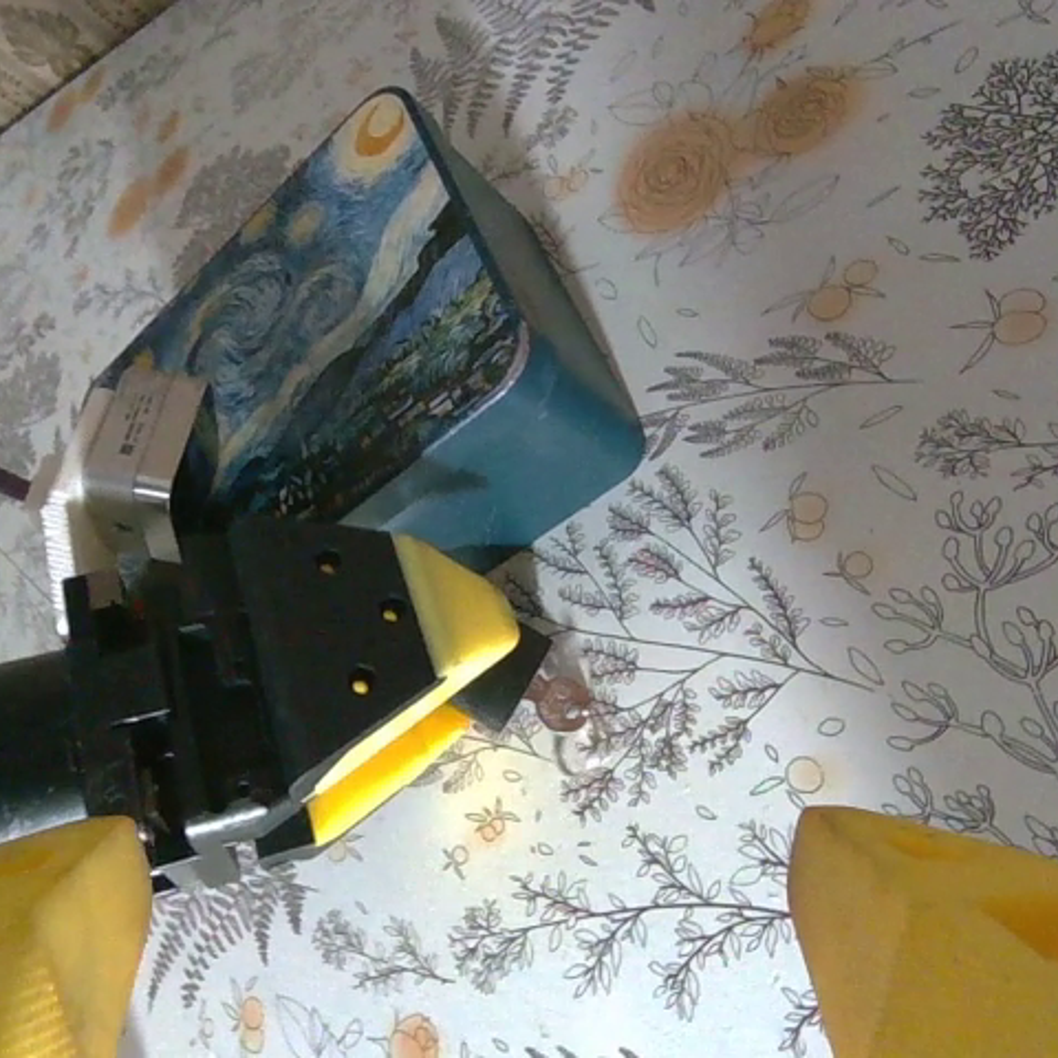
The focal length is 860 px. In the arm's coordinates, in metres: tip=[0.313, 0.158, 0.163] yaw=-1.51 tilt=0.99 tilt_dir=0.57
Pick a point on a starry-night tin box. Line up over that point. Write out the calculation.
Starry-night tin box: pixel (400, 362)
Spot straight below the gripper: (838, 857)
Gap right in the image ≈ -0.070 m
Gap up in the image ≈ 0.127 m
Image right, in the arm's axes = (cos(yaw), sin(yaw)) = (cos(-1.51), sin(-1.51)) = (0.061, -0.998)
Image up, in the arm's axes = (-sin(yaw), cos(yaw)) = (0.998, 0.061)
Move = gap right · image right + gap up · image up = -0.070 · (0.061, -0.998) + 0.127 · (0.998, 0.061) = (0.122, 0.078) m
New position = tip + move = (0.313, 0.158) + (0.122, 0.078) = (0.435, 0.236) m
Length of the move = √(0.122² + 0.078²) = 0.145 m
Lined up already (within 0.02 m)? 0.145 ≥ 0.02, so no
